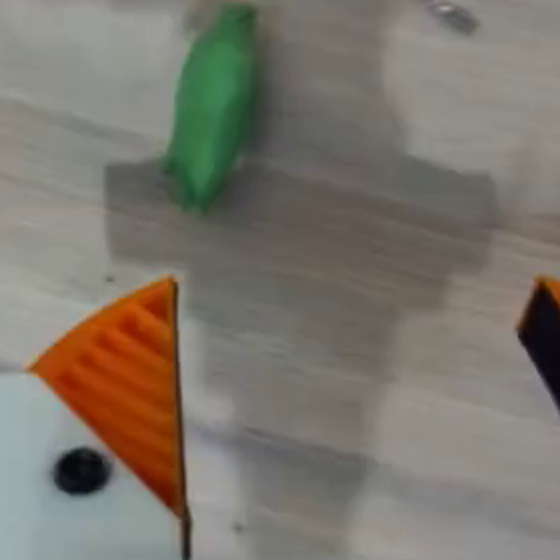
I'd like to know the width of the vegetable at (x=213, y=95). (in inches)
1.5
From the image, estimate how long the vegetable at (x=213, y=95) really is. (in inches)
3.8
